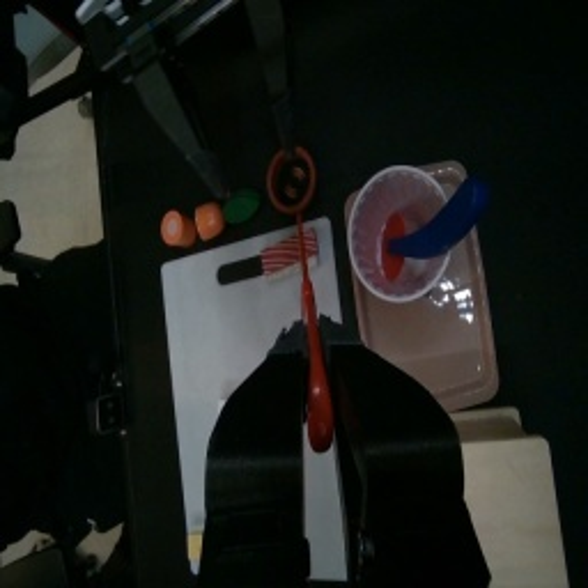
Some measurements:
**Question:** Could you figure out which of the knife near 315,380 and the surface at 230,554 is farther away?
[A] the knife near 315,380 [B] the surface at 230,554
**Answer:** [A] the knife near 315,380

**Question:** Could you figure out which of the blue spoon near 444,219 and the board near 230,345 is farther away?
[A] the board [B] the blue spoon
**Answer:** [A] the board

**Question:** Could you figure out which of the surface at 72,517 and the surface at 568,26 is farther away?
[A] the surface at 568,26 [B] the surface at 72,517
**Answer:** [B] the surface at 72,517

